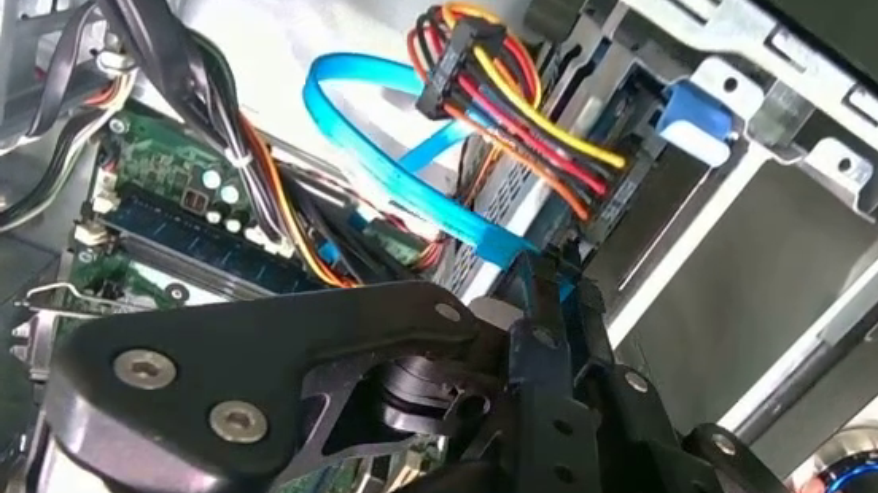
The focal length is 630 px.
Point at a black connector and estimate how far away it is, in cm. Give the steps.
Position in the image: (471, 32)
Edges: (431, 118), (487, 21)
Apparent span = √((487 − 431)² + (118 − 21)²) = 112 px
Actual span ≈ 2.5 cm
Depth = focal length × actual span ÷ apparent span = 630 × 2.5 ÷ 112 = 14.1 cm
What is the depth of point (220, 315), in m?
0.08
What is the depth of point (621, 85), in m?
0.15
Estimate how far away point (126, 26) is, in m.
0.17
